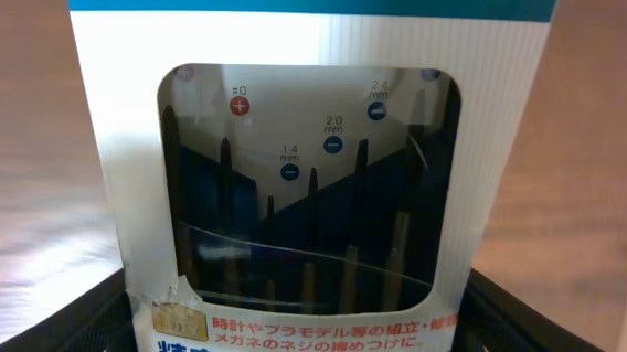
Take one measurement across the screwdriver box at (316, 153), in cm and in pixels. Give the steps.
Actual size ~ 7.4 cm
Opposite edges: (99, 153), (508, 153)
Size in the image = 508 - 99 = 409 px
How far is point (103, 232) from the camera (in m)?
0.205
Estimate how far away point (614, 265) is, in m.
0.256
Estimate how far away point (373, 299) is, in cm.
7.6
